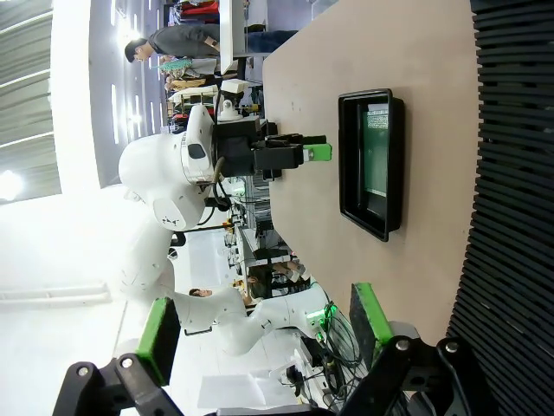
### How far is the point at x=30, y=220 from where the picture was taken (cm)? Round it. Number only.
356

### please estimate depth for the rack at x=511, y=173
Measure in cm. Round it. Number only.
20

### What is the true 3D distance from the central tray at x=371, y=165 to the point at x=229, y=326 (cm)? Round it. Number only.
76

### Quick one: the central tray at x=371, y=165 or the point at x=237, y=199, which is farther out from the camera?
point at x=237, y=199

